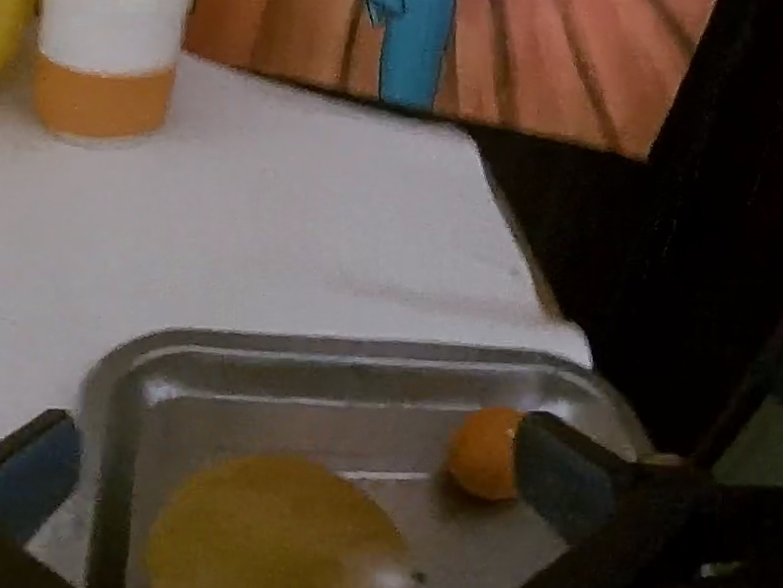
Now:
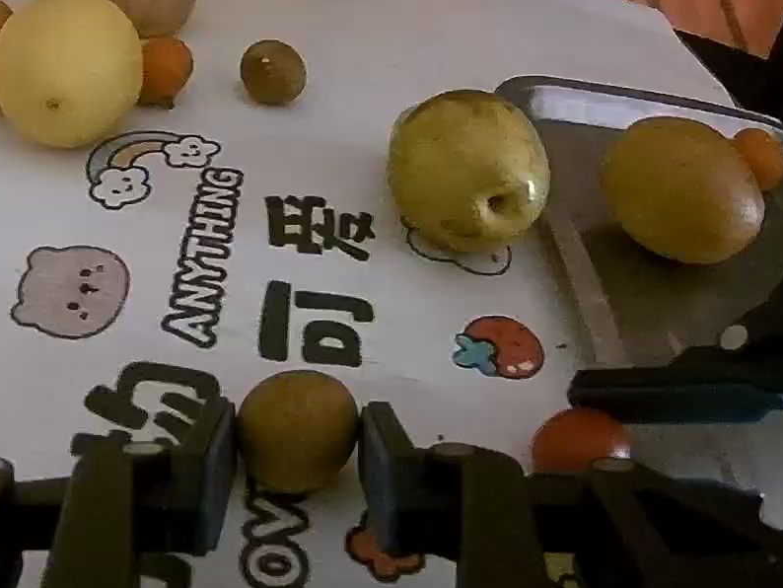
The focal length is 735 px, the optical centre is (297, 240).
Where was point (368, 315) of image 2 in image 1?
out of view
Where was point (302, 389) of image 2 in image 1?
out of view
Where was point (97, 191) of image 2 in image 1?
out of view
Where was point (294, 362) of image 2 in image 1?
out of view
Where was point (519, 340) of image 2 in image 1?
out of view
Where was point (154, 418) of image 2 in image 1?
out of view
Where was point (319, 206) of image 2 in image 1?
out of view
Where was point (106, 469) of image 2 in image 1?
on the gripper
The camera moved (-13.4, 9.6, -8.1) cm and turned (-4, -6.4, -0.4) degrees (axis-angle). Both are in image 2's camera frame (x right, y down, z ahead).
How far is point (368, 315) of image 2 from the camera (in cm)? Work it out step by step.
In image 1: out of view, so can't triangulate
Estimated depth ≈ 21.3 cm
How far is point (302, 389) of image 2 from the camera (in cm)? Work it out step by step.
In image 1: out of view, so can't triangulate
Estimated depth ≈ 15.5 cm
